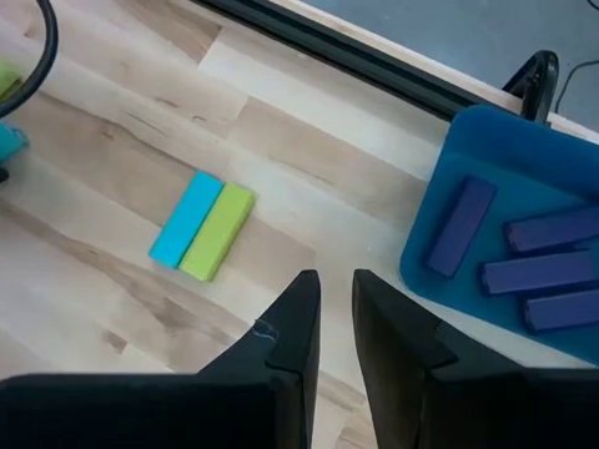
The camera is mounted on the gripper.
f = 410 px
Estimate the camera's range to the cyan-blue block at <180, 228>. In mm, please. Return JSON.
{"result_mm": 310}
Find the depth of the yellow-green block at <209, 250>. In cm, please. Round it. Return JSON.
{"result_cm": 31}
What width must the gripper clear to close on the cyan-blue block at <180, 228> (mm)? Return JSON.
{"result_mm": 24}
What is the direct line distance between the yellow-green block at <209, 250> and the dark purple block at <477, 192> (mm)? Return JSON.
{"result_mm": 203}
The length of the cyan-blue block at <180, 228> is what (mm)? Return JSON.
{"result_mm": 77}
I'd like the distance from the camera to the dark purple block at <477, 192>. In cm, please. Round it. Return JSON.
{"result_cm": 30}
